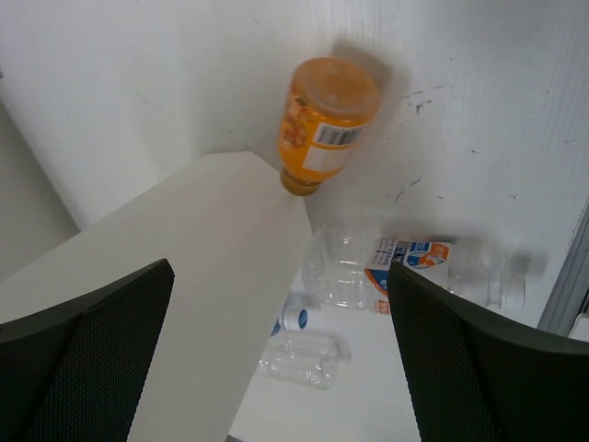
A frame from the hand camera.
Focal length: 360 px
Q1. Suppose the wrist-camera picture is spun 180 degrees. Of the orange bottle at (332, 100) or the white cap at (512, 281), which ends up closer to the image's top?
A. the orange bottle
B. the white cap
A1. B. the white cap

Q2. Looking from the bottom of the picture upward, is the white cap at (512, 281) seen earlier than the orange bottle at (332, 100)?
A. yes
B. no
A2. A. yes

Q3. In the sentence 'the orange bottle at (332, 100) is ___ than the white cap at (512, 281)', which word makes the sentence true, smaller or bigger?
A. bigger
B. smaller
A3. A. bigger

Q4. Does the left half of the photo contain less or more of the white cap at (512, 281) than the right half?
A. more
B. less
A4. B. less

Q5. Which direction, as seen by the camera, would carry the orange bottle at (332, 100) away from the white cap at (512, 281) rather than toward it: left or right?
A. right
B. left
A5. B. left

